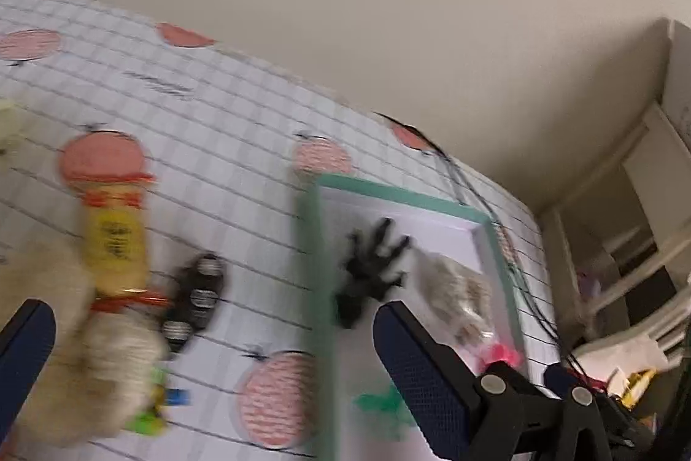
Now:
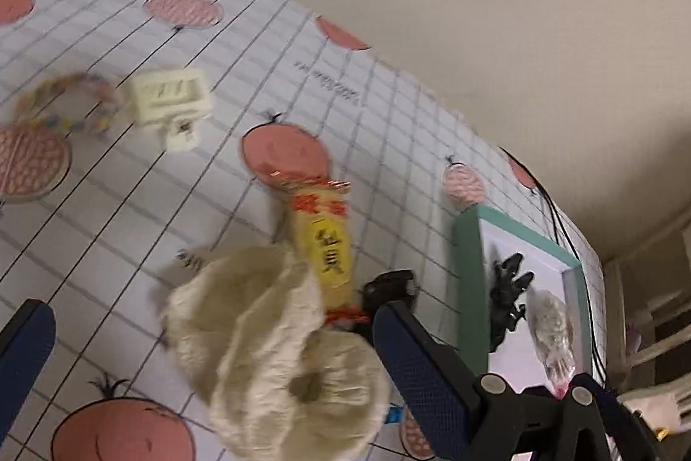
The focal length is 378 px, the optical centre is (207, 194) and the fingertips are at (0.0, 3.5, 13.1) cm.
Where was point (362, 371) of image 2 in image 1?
[119, 349]
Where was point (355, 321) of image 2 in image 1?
[154, 305]
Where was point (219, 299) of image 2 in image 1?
[6, 291]
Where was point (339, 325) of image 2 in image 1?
[131, 309]
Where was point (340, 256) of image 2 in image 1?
[129, 245]
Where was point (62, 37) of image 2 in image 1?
out of view
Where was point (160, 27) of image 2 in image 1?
[5, 65]
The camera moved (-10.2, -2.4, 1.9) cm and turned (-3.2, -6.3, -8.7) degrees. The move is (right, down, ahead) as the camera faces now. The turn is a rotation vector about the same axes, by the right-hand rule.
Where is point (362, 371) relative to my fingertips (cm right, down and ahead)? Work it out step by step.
Same point in image 1: (119, 349)
Lens distortion: too large to triangulate
Depth by eye: about 14.8 cm
Right of the camera: about 7.1 cm
Down from the camera: about 8.1 cm
From the fingertips = (right, down, depth) - fingertips = (7.1, 8.1, 14.8) - (0.0, 3.5, 13.1) = (7.1, 4.6, 1.7) cm
If I closed now, would that point be between the fingertips? no
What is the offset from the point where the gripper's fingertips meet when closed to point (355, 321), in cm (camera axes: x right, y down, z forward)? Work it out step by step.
Same point in image 1: (154, 305)
Lens distortion: too large to triangulate
Depth by eye: about 19.7 cm
Right of the camera: about 8.6 cm
Down from the camera: about 7.3 cm
From the fingertips = (right, down, depth) - fingertips = (8.6, 7.3, 19.7) - (0.0, 3.5, 13.1) = (8.6, 3.8, 6.6) cm
If I closed now, would that point be between the fingertips? no
